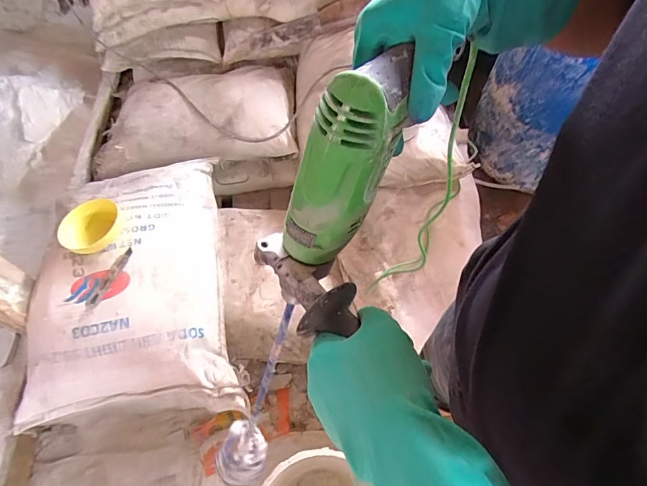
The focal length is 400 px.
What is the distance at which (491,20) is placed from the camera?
353mm

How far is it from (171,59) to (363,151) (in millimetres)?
1467

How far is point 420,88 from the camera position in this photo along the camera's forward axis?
11.74 inches

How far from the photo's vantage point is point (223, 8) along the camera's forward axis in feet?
4.657

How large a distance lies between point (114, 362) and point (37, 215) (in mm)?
999

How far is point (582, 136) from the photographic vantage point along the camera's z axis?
0.874 ft

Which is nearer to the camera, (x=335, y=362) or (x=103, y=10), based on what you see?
(x=335, y=362)

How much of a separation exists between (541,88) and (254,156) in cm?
98.6

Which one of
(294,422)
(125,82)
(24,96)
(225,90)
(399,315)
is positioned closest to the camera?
(399,315)

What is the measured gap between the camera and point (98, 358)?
88.4 centimetres

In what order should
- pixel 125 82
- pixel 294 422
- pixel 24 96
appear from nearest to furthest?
pixel 294 422
pixel 24 96
pixel 125 82

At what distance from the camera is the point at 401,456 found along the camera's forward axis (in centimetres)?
23.0

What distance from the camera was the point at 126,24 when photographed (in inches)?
54.14

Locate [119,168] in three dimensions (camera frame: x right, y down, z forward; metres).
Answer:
(-0.688, -0.253, 1.350)

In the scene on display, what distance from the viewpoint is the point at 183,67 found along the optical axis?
149.9 cm

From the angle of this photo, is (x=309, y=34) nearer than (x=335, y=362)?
No

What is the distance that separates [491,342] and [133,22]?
1.561m

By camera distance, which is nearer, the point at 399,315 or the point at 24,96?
the point at 399,315

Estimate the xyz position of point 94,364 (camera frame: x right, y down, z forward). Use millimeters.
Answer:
(-512, 270, 892)

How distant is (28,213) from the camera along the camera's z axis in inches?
61.53

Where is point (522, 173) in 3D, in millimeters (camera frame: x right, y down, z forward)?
(811, -281, 1627)

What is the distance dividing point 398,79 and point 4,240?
5.685 feet

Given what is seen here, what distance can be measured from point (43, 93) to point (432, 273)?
1.596 metres
